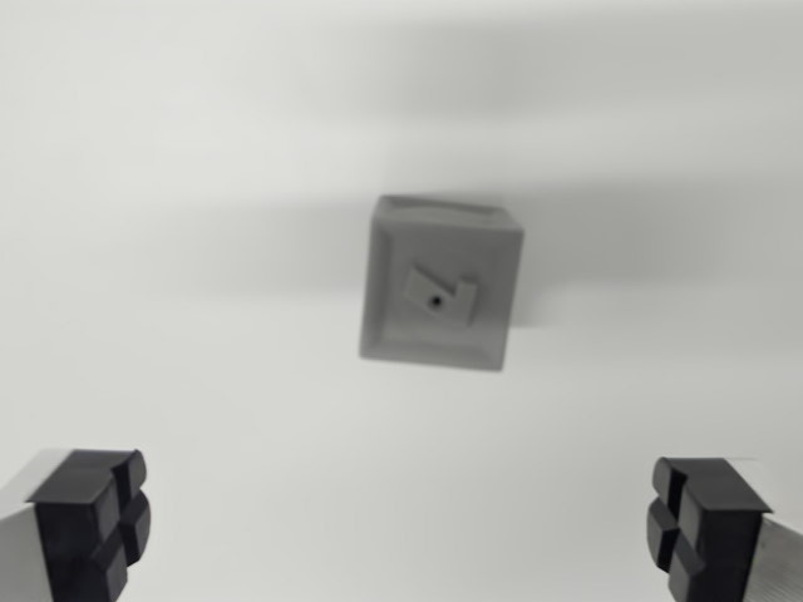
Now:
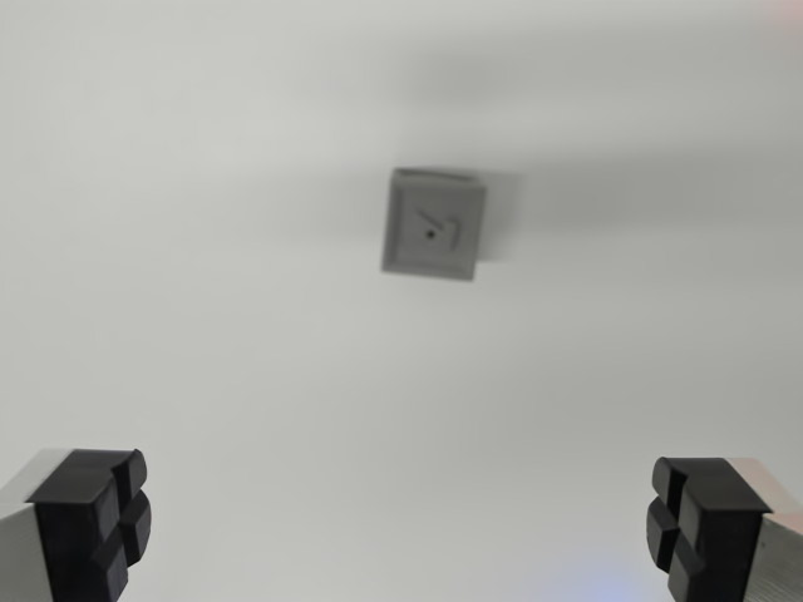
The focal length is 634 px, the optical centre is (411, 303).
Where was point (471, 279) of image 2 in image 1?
[498, 367]
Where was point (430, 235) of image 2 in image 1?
[437, 302]
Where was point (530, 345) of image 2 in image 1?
[580, 443]
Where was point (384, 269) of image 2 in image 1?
[366, 354]
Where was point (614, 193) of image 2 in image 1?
[705, 227]
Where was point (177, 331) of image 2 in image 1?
[77, 431]
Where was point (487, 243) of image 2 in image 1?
[518, 302]
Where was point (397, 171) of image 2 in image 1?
[384, 201]
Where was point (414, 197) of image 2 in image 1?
[410, 245]
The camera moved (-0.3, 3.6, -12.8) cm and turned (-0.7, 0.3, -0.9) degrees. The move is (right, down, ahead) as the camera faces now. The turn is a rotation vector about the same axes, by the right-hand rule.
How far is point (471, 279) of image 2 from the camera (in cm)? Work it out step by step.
Same point in image 1: (498, 367)
Lens distortion: small
With the camera's turn undone = (498, 367) rotated by (0.7, -0.3, 0.9) degrees = (494, 360)
Parallax in y = 360 - 279 = 81 px
Pixels from centre = 360 - 303 = 57 px
Depth = (focal length * move down - pixels from centre * move ahead) / parallax = (634 * 3.6 - 57 * (-12.8)) / 81 = (2282.4 - (-729.6)) / 81 = 3012 / 81 = 37.2 cm
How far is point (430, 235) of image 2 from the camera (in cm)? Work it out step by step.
Same point in image 1: (437, 302)
Lens distortion: small
With the camera's turn undone = (437, 302) rotated by (0.7, -0.3, 0.9) degrees = (434, 295)
Parallax in y = 295 - 235 = 60 px
Pixels from centre = 295 - 303 = -8 px
Depth = (focal length * move down - pixels from centre * move ahead) / parallax = (634 * 3.6 - (-8) * (-12.8)) / 60 = (2282.4 - 102.4) / 60 = 2180 / 60 = 36.3 cm
